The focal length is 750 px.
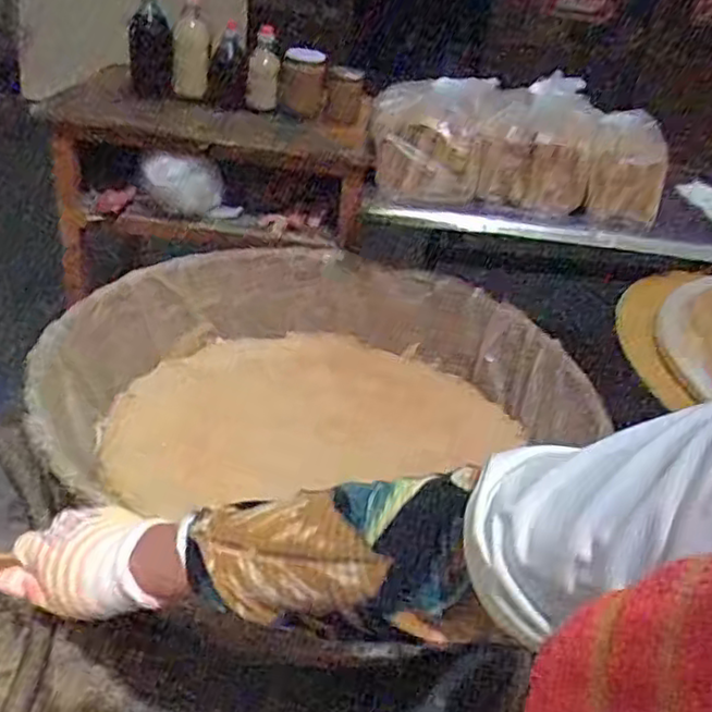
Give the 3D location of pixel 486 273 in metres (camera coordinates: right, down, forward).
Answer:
(0.209, -0.132, 1.201)

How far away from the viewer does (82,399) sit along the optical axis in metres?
1.04

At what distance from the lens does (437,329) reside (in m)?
1.26

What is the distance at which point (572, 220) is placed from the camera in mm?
1151

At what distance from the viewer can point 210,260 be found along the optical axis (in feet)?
4.17

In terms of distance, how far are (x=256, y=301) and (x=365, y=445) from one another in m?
0.34

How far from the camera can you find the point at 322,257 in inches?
51.00

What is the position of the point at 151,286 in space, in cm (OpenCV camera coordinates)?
(-33.4, -11.3, 122.4)

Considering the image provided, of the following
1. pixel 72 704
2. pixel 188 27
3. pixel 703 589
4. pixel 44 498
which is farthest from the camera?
pixel 188 27

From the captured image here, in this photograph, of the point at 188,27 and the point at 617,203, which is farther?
the point at 188,27

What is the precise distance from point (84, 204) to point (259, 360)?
1.550ft

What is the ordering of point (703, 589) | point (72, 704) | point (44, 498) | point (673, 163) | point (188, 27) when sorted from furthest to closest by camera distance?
point (188, 27) → point (673, 163) → point (72, 704) → point (44, 498) → point (703, 589)

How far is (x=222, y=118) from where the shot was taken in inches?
48.20

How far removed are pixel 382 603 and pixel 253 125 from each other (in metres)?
0.96

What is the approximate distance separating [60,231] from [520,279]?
863 millimetres

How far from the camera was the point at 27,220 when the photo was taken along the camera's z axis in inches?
57.56

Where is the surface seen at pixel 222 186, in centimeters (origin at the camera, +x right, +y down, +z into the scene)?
(-23.7, -30.1, 133.2)

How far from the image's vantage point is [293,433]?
111.1 centimetres

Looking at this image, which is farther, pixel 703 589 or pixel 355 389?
pixel 355 389

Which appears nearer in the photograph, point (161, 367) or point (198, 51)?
point (161, 367)

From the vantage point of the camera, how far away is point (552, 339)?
113.5cm

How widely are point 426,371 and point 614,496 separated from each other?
94.1 centimetres

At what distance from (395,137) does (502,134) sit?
164 millimetres
